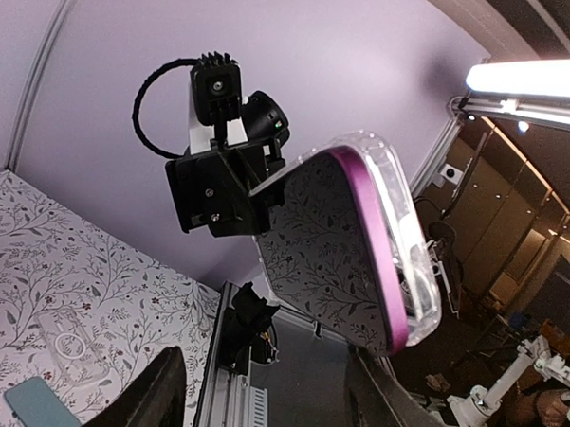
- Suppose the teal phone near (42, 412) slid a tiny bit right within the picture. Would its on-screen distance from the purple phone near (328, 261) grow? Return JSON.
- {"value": "no"}
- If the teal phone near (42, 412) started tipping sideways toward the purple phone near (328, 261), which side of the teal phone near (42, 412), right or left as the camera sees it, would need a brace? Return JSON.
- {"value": "right"}
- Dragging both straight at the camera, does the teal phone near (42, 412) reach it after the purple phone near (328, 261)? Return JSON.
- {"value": "yes"}
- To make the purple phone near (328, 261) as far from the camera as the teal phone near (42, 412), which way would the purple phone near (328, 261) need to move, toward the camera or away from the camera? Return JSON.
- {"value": "away from the camera"}
